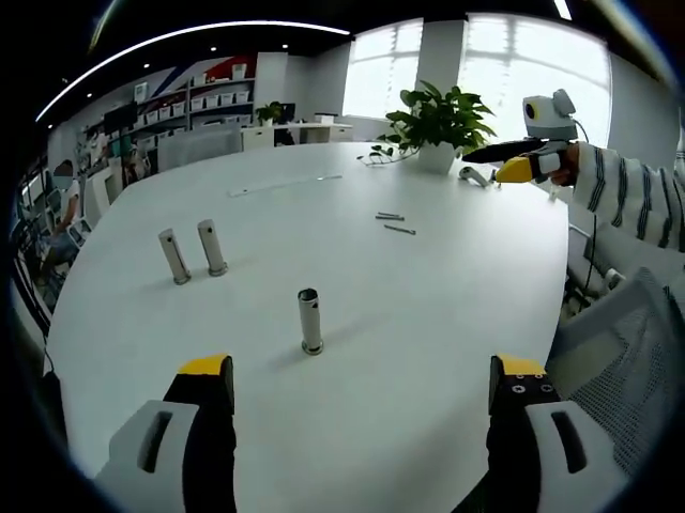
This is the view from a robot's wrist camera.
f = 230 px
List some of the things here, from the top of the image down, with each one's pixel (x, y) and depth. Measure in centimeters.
- white storage bin: [243, 96], 346.1 cm
- white storage bin: [212, 100], 308.5 cm
- white storage bin: [197, 104], 290.6 cm
- green potted plant: [270, 112], 253.3 cm
- green potted plant: [439, 127], 63.3 cm
- white desk: [254, 138], 231.6 cm
- white desk: [361, 312], 21.5 cm

